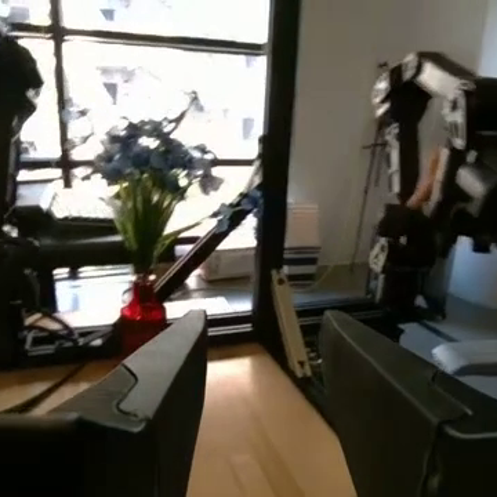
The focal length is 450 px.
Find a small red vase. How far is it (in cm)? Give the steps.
Location: (144, 316)
Endpoints: (120, 315), (166, 315)
Apparent span = 166 - 120 = 46 px
True span: about 6.1 cm
Depth = focal length * true span / apparent span = 450 * 6.1 / 46 = 59.7 cm
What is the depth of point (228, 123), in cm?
338.8
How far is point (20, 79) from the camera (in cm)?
50.8
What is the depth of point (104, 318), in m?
0.667
